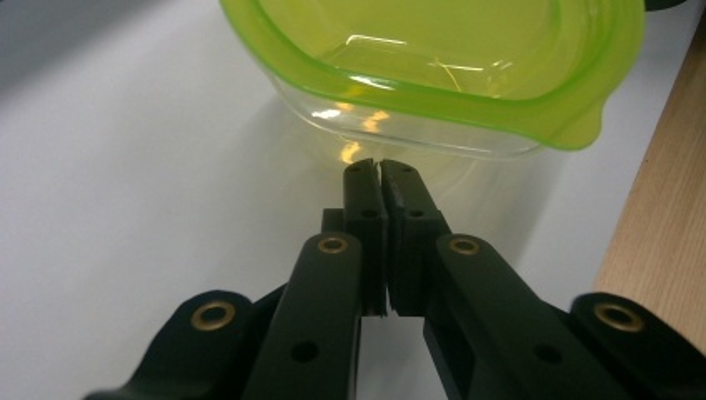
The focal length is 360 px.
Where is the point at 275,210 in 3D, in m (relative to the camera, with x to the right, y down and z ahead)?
(-0.027, 0.004, 0.125)

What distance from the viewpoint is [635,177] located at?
0.15m

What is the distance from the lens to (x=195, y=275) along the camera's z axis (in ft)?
0.37

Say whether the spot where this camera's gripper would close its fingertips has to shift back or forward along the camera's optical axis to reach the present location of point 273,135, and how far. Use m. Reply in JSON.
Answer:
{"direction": "forward", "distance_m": 0.025}

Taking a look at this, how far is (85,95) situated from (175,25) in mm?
46

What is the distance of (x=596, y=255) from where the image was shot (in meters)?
0.13

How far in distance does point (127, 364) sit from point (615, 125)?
20.3 cm

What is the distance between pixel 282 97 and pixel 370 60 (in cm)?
4.2

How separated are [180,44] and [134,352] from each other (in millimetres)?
118

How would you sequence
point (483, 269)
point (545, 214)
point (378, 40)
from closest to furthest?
point (483, 269) → point (545, 214) → point (378, 40)

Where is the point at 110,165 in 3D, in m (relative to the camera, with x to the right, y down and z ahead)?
(-0.084, -0.012, 0.125)

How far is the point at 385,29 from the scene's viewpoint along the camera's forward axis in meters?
0.16

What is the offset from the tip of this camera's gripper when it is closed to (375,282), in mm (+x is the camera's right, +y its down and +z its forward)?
(-5, 18, -25)

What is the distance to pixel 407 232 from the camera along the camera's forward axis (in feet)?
0.27

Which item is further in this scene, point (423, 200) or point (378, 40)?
point (378, 40)

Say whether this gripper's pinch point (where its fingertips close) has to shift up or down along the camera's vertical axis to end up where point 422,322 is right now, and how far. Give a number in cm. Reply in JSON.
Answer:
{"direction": "down", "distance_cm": 3.6}

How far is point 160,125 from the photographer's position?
13.3 cm

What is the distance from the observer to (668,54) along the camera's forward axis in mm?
179

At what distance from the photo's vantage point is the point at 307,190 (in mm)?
129

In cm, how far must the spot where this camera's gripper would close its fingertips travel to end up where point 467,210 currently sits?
3.8

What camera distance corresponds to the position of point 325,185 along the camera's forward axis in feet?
0.43

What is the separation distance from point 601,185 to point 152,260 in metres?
0.17

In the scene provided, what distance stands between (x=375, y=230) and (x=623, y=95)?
15.3 cm

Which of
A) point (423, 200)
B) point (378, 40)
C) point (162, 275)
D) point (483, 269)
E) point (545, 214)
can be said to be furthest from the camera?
point (378, 40)

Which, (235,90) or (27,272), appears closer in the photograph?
(27,272)

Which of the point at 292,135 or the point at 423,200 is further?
the point at 292,135

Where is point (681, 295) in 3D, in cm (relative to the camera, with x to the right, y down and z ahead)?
(13.2, 3.8, 14.4)
